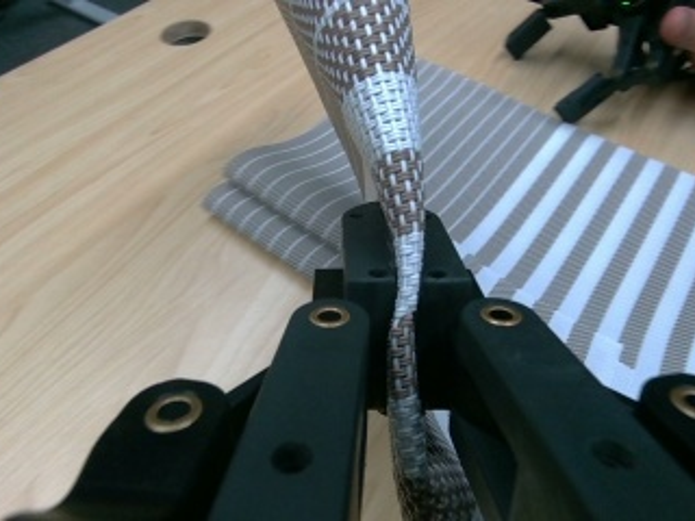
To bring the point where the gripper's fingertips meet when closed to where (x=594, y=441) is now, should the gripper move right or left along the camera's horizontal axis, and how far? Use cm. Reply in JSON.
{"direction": "right", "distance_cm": 2.1}

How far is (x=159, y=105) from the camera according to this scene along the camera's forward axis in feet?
1.283

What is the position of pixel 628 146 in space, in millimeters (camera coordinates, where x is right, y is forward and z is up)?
(215, 353, 87)

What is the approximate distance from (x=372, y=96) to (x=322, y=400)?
0.061 metres

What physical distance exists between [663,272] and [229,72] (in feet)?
1.213

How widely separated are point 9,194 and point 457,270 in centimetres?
35.7

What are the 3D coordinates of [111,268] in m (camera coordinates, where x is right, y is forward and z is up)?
(-0.147, 0.296, -0.005)

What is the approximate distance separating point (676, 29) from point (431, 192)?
0.671ft

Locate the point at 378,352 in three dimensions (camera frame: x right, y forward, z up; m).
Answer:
(0.006, 0.092, -0.018)

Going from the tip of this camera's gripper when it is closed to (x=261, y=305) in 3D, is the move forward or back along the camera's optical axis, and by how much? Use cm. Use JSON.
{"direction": "forward", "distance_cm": 17.1}

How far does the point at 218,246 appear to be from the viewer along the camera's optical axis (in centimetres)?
30.4

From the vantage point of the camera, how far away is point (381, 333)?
91 mm

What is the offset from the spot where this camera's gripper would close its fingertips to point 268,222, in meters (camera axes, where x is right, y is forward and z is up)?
(-0.057, 0.189, 0.019)

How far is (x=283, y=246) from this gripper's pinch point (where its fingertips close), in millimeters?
186

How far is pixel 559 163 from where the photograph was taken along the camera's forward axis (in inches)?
13.32

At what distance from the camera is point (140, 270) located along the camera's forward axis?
0.294 metres

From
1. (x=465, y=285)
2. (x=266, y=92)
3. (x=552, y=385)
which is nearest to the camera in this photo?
(x=552, y=385)

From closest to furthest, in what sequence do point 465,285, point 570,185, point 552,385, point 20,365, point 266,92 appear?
point 552,385 < point 465,285 < point 20,365 < point 570,185 < point 266,92

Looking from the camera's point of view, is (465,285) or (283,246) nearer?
(465,285)

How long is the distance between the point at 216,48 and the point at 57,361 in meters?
0.313

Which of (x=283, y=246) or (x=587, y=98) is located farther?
(x=587, y=98)

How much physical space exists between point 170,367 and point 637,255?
0.286 metres

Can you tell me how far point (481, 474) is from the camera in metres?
0.075

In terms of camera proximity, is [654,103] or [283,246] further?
[654,103]

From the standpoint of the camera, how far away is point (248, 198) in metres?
0.308

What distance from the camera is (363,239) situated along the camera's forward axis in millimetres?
106

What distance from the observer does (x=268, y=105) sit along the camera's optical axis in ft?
1.277
